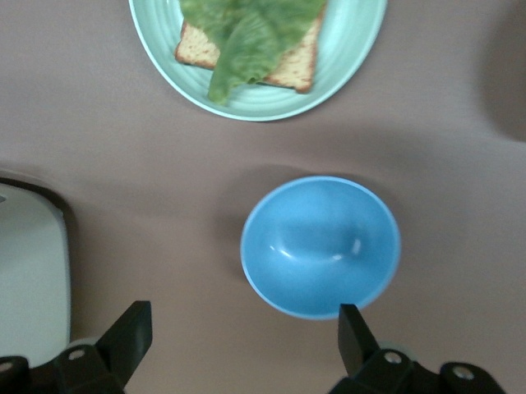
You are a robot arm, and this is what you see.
Q1. farther from the fingertips — the blue bowl near <320, 238> or the green plate near <353, 20>?
(A) the green plate
(B) the blue bowl
A1. (A) the green plate

Q2. Image question: is the lettuce leaf up or down from the blue bowl near <320, 238>?
(A) down
(B) up
A2. (B) up

Q3. Is the lettuce leaf positioned on the right or on the left of the green plate near <353, 20>, as seen in the image?
(A) left
(B) right
A3. (A) left

